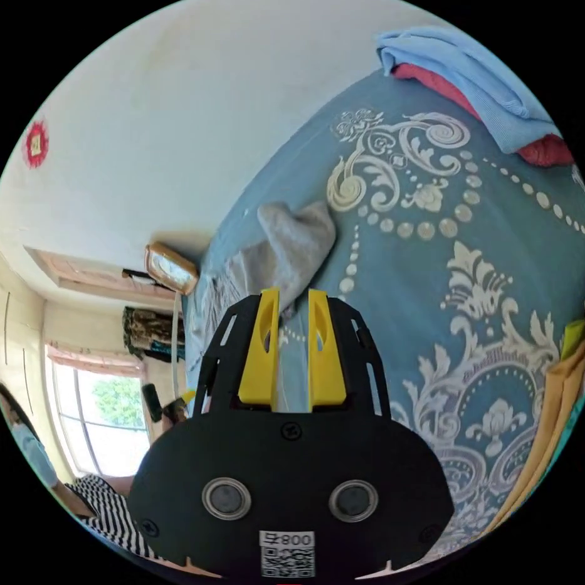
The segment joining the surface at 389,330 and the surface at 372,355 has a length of 11 cm.
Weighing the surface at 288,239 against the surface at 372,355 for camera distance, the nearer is the surface at 372,355.
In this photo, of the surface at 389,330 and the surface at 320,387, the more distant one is the surface at 389,330.
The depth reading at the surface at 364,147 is 21 cm.
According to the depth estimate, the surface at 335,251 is 23 cm from the camera.
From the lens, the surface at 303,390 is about 23 cm away.
